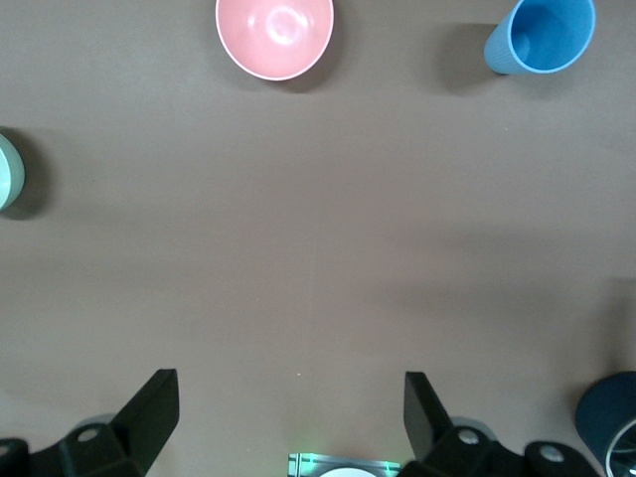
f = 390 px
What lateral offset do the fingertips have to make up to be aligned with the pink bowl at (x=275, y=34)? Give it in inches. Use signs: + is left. 1.6
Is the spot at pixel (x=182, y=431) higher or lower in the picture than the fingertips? lower
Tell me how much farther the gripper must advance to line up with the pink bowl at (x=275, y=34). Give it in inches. 13.7
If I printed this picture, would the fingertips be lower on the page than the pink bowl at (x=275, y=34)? yes
